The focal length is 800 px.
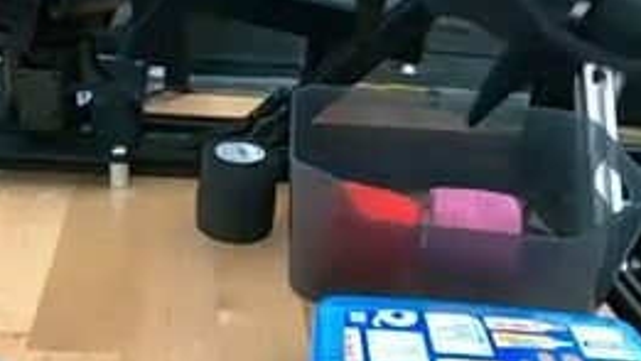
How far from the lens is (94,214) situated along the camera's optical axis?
49.6 centimetres

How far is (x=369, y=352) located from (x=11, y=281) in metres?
0.206

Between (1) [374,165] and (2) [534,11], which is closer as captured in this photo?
(2) [534,11]

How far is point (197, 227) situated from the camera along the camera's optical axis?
1.633 feet

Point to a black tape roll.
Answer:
(241,187)

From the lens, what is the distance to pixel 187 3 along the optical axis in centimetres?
91.0

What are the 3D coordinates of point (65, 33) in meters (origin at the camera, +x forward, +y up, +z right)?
(0.521, 0.094, -0.166)

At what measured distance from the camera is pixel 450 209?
0.446 metres

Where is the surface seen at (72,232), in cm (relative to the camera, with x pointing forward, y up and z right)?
(47.3, -3.1, -15.0)

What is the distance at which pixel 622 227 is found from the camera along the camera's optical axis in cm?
42.7

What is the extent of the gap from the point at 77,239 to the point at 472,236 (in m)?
0.230

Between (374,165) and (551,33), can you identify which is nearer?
(551,33)

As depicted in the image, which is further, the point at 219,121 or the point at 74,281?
the point at 219,121

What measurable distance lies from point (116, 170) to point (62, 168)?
0.038 meters

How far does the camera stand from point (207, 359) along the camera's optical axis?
38.2 centimetres

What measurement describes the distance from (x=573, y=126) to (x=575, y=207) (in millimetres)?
53

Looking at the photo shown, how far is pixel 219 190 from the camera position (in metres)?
0.479

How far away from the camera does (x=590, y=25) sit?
41.0 cm
